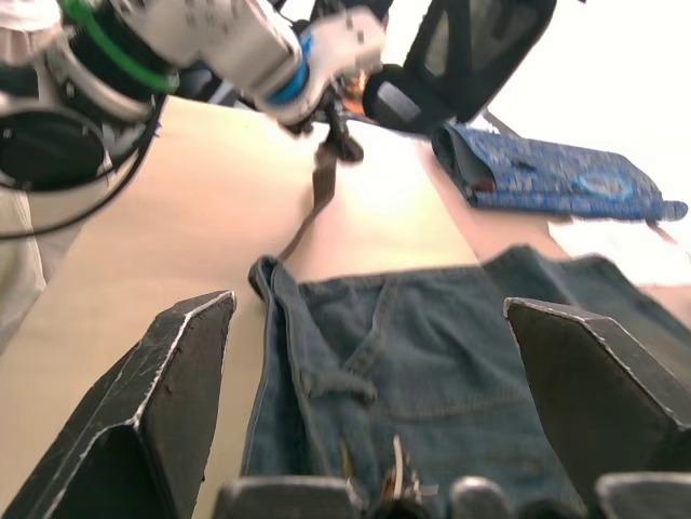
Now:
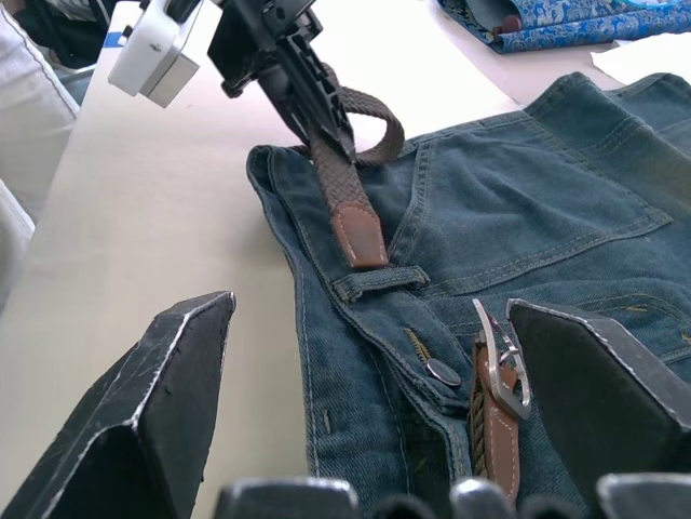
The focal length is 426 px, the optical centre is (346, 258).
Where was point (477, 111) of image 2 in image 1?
[443, 258]
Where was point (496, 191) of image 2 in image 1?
[440, 336]
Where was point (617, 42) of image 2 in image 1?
[571, 218]
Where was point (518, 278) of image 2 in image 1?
[440, 418]
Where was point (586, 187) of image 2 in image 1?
[516, 347]
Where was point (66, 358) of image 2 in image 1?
[43, 419]
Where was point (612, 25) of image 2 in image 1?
[569, 204]
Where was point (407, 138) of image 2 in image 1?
[378, 272]
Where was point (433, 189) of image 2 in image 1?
[390, 323]
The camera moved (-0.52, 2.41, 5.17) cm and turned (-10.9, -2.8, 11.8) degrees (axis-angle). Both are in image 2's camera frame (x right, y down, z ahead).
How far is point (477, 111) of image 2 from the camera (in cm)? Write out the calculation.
Same point in image 1: (443, 258)
Lens distortion: small
With the camera's turn undone = (443, 258) rotated by (10.9, 2.8, -11.8) degrees = (457, 153)
Parallax in y = 153 - 111 = 42 px
Pixels from centre = 153 - 258 = -105 px
Depth = (focal length * move down - pixels from centre * move ahead) / parallax = (426 * 2.41 - (-105) * 5.17) / 42 = (1026.66 - (-542.85)) / 42 = 1569.51 / 42 = 37.4 cm
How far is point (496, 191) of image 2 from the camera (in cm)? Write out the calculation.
Same point in image 1: (440, 336)
Lens distortion: small
With the camera's turn undone = (440, 336) rotated by (10.9, 2.8, -11.8) degrees = (466, 232)
Parallax in y = 232 - 191 = 41 px
Pixels from centre = 232 - 258 = -26 px
Depth = (focal length * move down - pixels from centre * move ahead) / parallax = (426 * 2.41 - (-26) * 5.17) / 41 = (1026.66 - (-134.42)) / 41 = 1161.08 / 41 = 28.3 cm
